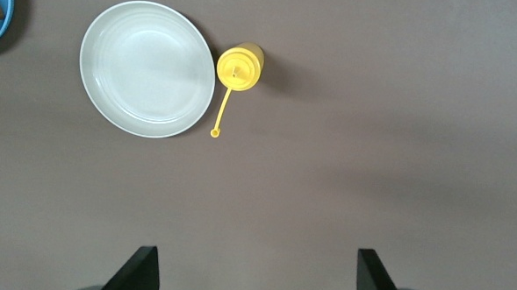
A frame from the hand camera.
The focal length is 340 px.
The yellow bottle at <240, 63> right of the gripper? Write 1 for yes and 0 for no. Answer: 0
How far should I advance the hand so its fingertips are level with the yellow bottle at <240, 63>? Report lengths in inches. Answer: Approximately 8.2 inches
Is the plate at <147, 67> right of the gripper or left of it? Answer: Left
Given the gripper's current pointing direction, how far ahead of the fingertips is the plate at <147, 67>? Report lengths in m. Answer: Approximately 0.362 metres
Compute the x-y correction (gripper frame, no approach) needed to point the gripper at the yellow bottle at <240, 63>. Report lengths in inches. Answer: Left by 1.2 inches, up by 4.3 inches
